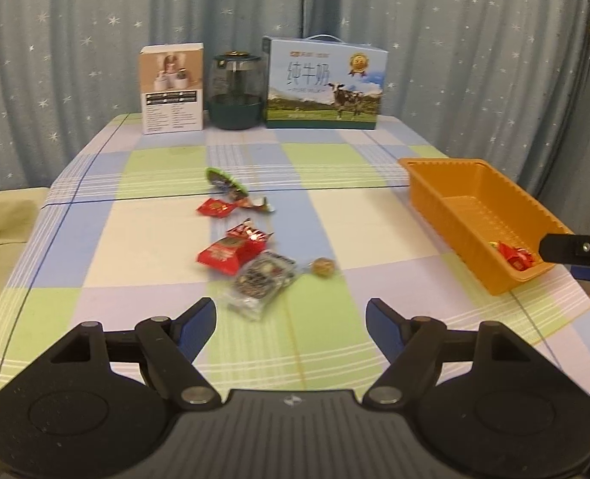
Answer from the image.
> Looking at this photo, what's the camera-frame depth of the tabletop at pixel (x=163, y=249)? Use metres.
about 0.361 m
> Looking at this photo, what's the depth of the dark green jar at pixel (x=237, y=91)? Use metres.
about 0.623 m
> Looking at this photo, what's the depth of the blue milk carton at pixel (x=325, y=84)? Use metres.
about 0.653 m
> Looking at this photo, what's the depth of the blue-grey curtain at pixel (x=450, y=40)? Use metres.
about 0.792 m
